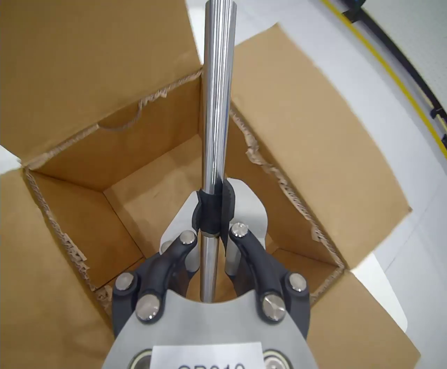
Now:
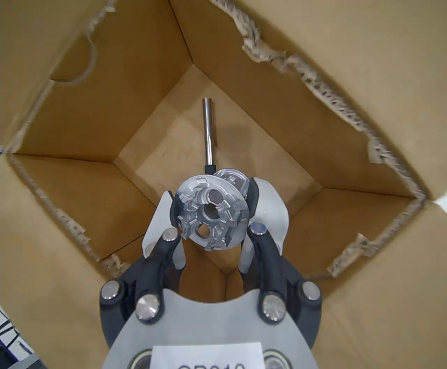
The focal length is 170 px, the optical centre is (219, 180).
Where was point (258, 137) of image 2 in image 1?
hidden
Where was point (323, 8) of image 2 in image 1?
[296, 143]
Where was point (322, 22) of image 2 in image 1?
[294, 151]
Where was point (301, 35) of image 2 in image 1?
[282, 156]
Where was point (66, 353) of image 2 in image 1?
out of view
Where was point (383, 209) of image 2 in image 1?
[318, 272]
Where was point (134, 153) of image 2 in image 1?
[127, 188]
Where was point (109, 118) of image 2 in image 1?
[122, 158]
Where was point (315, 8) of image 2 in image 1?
[292, 142]
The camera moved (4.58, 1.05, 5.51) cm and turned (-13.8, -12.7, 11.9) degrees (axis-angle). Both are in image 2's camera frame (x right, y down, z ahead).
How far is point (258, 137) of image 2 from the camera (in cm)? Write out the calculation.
Same point in image 1: hidden, so can't triangulate
Depth ≈ 27.3 cm
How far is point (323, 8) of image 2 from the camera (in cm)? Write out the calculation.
Same point in image 1: (296, 143)
Lens distortion: too large to triangulate
Depth ≈ 11.0 cm
